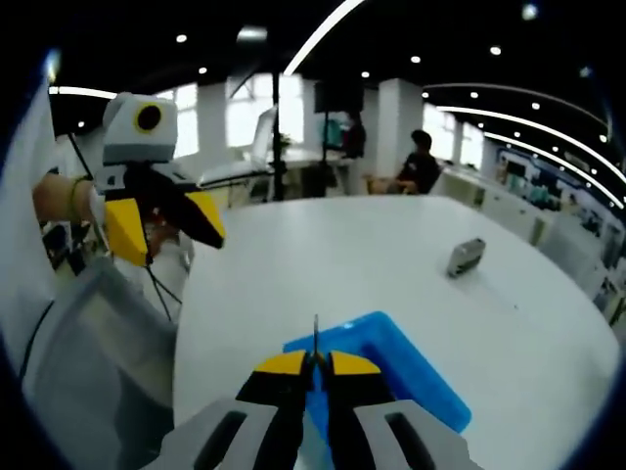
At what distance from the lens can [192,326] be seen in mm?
248

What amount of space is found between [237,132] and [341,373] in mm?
4306

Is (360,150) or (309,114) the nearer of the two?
(360,150)

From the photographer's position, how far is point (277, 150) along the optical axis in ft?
2.68

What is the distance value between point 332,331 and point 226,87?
4496 mm

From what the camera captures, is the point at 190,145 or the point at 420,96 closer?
the point at 420,96

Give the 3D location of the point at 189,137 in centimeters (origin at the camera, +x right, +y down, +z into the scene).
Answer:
(-251.0, -221.2, 310.3)

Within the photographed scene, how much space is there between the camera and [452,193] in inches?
109.20

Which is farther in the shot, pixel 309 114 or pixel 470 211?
pixel 309 114

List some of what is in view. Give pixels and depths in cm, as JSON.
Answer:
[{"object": "blue container", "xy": [391, 364], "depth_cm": 20.3}]

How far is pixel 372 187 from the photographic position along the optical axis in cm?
203.7

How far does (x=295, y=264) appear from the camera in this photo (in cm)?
39.3

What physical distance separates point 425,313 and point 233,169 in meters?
0.82

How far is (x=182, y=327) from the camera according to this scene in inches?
9.57

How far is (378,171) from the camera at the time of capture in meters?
3.86

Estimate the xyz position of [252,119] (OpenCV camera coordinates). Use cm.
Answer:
(-122.4, -250.4, 331.8)

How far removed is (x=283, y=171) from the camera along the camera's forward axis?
0.87 metres

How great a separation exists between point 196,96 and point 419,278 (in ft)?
15.14
